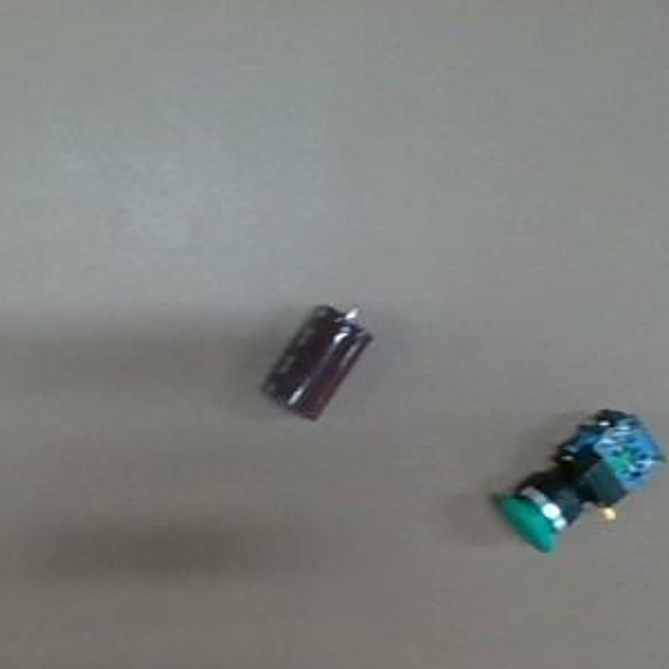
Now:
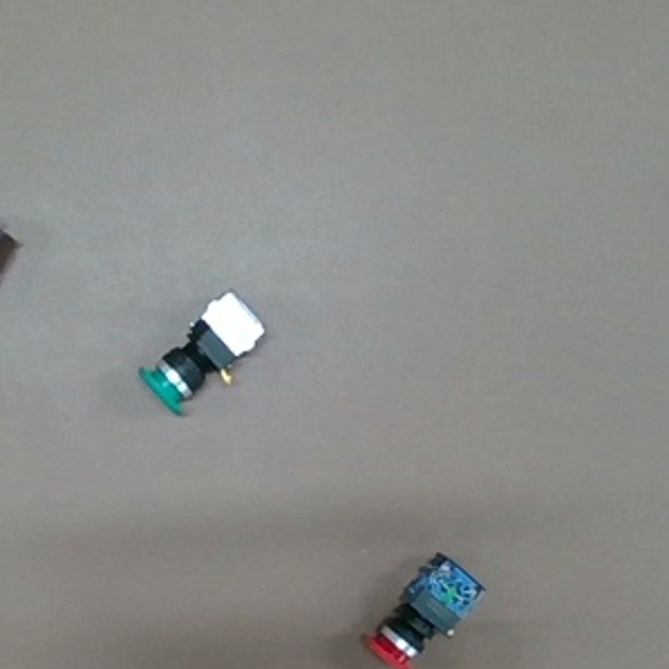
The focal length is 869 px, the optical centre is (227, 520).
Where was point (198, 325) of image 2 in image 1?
[582, 452]
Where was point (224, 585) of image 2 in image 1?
out of view
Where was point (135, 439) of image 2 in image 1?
[474, 568]
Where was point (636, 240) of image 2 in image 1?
out of view
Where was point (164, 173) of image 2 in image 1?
[551, 261]
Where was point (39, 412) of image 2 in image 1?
[367, 536]
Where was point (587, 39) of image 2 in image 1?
out of view
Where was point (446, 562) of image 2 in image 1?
out of view
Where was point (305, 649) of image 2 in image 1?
out of view
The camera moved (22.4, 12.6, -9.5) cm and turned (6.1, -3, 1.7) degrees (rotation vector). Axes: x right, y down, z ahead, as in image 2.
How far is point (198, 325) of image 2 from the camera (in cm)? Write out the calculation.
Same point in image 1: (582, 452)
Lens distortion: small
With the camera's turn undone = (582, 452) rotated by (-6.1, 3, -1.7) degrees = (634, 533)
Shift in x = 634 - 198 = 436 px
Pixels from centre = 634 - 227 = 407 px
Depth = (focal length * move right - pixels from centre * move ahead) / shift = (869 * 22.4 - 407 * (-9.5)) / 436 = (19465.6 - (-3866.5)) / 436 = 23332.1 / 436 = 53.5 cm
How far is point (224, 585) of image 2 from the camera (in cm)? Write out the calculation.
Same point in image 1: out of view, so can't triangulate
Estimated depth: about 58.2 cm
